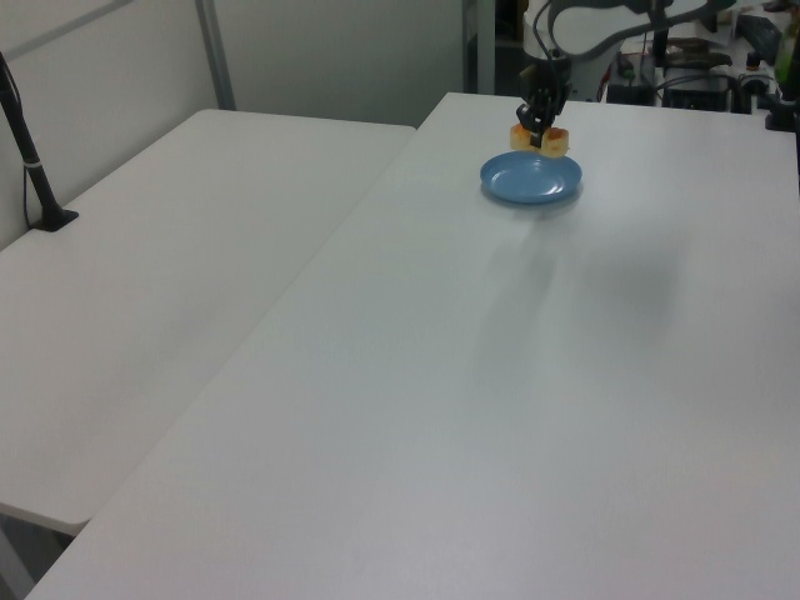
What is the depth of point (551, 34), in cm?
108.7
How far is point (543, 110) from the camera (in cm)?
130.7
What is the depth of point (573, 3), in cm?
105.2
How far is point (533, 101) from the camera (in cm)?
128.5
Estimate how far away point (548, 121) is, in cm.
135.4
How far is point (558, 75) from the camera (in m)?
1.245
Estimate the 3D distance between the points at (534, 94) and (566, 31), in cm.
21.4
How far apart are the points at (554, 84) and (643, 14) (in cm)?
25.7
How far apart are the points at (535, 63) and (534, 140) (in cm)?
15.4
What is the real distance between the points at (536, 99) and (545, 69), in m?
0.057
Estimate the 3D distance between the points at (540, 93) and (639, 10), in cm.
28.4
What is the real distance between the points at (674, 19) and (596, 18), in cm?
10.1
